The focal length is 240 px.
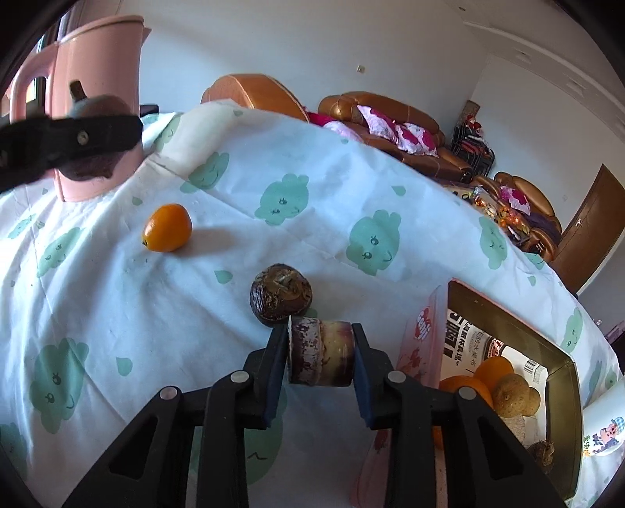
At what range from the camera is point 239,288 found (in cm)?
15.5

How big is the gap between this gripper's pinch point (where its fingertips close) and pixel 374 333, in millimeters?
50

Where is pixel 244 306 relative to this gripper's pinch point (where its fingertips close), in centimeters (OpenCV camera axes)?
(-4.6, -1.3, 1.8)

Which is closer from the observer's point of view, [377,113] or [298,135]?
[298,135]

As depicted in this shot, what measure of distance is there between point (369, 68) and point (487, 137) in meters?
2.523

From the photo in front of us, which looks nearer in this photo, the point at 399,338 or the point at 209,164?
the point at 399,338

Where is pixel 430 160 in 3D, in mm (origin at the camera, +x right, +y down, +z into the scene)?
(1285, -1222, 2270)

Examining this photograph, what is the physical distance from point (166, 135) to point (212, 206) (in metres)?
0.160

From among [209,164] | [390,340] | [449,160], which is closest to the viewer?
[390,340]

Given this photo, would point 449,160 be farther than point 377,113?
Yes

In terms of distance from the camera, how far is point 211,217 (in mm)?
197

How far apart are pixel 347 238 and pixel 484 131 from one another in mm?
4609

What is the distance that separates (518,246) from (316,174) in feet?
6.073

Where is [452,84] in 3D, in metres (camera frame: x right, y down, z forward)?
(2.162, -2.919, 2.462)

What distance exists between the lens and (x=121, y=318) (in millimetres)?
113

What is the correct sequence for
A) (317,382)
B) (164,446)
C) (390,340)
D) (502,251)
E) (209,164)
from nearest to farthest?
(164,446)
(317,382)
(390,340)
(502,251)
(209,164)

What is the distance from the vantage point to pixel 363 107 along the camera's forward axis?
6.483 feet

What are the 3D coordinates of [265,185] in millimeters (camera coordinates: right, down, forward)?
(-49, -82, 223)

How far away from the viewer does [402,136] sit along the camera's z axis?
2101mm

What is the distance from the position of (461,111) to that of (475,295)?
4.679 metres

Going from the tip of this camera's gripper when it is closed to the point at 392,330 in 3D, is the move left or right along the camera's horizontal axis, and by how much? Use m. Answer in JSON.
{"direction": "right", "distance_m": 0.054}

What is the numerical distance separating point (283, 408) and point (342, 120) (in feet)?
7.898

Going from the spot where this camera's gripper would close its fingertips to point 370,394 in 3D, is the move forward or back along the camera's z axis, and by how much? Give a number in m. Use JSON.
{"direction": "back", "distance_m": 0.059}

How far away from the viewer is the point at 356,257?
7.92 inches

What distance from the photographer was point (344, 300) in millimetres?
170

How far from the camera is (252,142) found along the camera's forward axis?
0.749ft

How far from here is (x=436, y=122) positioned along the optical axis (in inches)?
107.86
